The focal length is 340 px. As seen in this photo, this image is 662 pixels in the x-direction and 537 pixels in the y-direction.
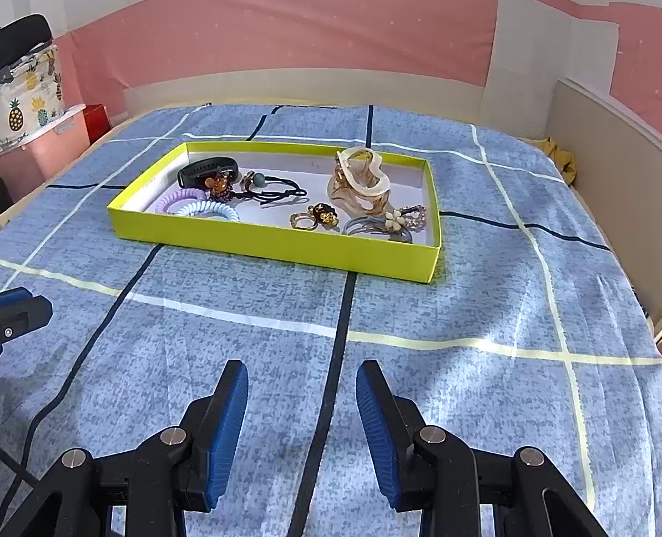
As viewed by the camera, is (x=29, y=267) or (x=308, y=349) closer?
(x=308, y=349)

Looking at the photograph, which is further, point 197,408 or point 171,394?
point 171,394

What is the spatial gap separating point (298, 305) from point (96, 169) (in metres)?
0.396

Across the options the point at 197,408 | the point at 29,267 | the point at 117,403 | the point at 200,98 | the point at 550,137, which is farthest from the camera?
the point at 200,98

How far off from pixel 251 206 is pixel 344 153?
10.5 cm

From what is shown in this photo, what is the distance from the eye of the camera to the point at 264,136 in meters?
0.451

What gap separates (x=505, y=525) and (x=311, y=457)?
11.1 cm

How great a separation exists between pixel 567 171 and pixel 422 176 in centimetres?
100.4

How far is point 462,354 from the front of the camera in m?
0.196

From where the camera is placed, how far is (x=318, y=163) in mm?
354

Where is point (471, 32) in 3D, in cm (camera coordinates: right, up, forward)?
(57.1, 92.0, 101.4)

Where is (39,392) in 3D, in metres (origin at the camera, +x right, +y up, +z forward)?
(-0.189, -0.079, 0.151)

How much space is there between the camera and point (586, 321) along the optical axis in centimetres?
22.1

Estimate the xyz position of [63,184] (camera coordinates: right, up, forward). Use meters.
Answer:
(-0.378, 0.129, 0.368)

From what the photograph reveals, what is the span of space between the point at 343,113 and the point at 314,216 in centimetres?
29.1

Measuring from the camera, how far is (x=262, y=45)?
3.953ft

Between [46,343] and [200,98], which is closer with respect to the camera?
[46,343]

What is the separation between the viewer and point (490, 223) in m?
0.313

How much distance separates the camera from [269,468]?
0.467ft

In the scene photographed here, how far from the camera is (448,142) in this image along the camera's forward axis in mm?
459

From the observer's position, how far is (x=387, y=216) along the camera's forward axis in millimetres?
267

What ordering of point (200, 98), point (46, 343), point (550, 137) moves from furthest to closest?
1. point (200, 98)
2. point (550, 137)
3. point (46, 343)

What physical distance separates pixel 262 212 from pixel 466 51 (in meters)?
1.277
